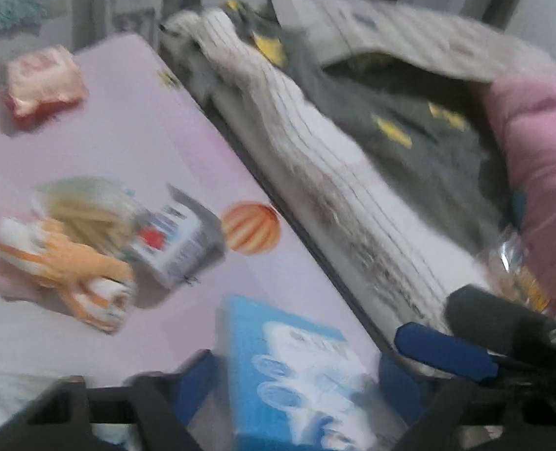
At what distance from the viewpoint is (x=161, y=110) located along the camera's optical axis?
0.449 m

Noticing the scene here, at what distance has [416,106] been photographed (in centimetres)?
53.2

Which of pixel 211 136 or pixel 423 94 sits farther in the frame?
pixel 423 94

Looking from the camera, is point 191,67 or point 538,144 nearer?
point 538,144

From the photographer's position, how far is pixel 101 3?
1.188m

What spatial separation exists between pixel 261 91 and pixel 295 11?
11.95 inches

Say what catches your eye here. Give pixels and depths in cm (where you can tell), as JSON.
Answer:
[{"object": "pink mat", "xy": [121, 100], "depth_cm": 45.5}, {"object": "light blue box", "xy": [298, 388]}, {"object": "striped white blanket", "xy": [342, 193], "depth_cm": 34.7}]

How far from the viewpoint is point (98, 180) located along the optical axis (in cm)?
31.5

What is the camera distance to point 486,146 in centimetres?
51.0

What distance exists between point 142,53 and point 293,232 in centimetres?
42.9

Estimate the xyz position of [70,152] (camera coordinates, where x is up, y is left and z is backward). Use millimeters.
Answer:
(94, 248, -384)

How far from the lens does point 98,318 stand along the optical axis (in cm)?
23.9

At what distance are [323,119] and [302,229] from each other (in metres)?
0.140

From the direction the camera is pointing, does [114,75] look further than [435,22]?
No

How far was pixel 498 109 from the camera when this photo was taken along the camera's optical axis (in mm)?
493

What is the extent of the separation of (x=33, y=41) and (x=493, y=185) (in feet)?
5.907

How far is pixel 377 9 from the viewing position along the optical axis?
678 millimetres

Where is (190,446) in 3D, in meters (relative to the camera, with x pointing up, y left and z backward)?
(-0.043, 0.018, -0.061)
